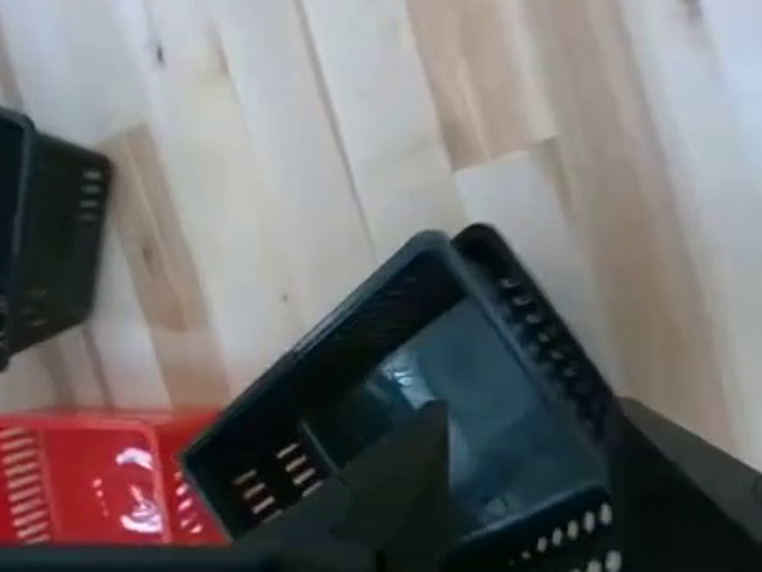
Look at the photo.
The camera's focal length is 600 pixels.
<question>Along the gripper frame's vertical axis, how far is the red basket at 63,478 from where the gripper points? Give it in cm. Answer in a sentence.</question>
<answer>The up/down offset of the red basket at 63,478 from the tool axis, in the end effector's frame, is 14.6 centimetres down.</answer>
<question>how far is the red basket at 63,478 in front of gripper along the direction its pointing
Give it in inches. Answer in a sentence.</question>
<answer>Only counting the approach direction, the red basket at 63,478 is forward of the fingertip plane by 7.4 inches.</answer>
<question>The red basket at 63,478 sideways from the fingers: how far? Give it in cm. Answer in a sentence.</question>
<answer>Seen from the wrist camera, the red basket at 63,478 is offset from the fingertips by 24.3 centimetres left.</answer>
